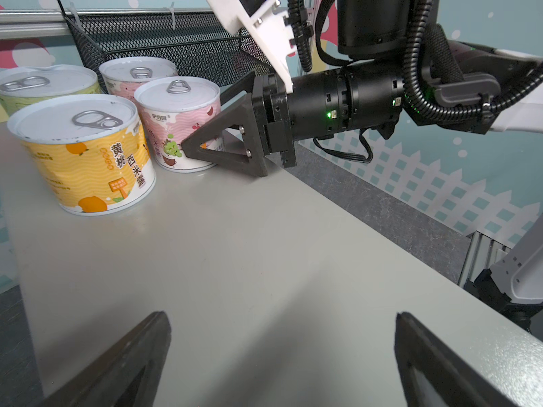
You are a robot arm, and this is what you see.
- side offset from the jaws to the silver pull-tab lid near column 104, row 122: Left: 13 cm.
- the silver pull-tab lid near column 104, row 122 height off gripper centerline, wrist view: Up: 6 cm.
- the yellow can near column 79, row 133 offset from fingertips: Left: 13 cm, up: 5 cm, forward: 9 cm.
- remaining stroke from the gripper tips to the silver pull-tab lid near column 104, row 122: 11 cm.
